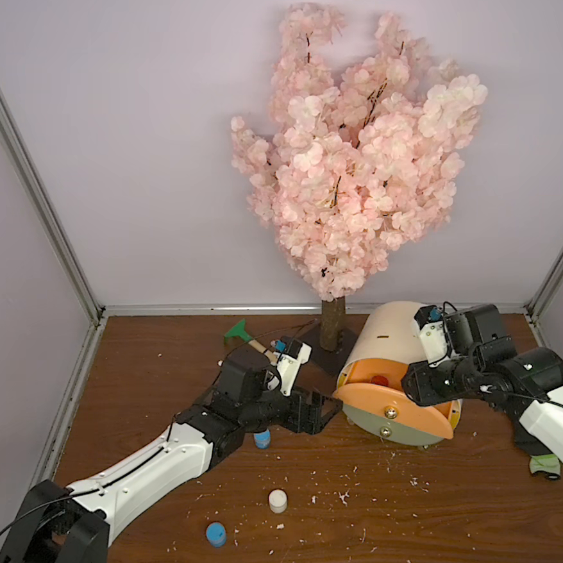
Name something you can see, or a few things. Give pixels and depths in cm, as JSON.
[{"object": "pink cherry blossom tree", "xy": [353, 165], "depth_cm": 64.1}]
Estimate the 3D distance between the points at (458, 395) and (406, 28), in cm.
59.7
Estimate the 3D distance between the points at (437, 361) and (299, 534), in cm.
42.5
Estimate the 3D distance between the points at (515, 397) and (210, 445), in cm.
36.8
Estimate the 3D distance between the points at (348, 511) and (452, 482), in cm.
22.0
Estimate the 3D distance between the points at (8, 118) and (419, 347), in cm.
85.8
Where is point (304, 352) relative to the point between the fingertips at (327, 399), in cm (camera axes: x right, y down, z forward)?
-4.3, -8.2, -6.6
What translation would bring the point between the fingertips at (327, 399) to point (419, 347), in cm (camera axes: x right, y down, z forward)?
13.2, -8.9, -10.5
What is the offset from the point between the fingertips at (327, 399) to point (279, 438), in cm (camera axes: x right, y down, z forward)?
-8.6, 10.1, 16.5
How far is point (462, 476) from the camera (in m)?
0.93
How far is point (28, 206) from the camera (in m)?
0.99
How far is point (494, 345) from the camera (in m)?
0.57
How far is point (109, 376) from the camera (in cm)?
110.2
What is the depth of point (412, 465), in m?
0.95
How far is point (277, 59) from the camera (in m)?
0.71
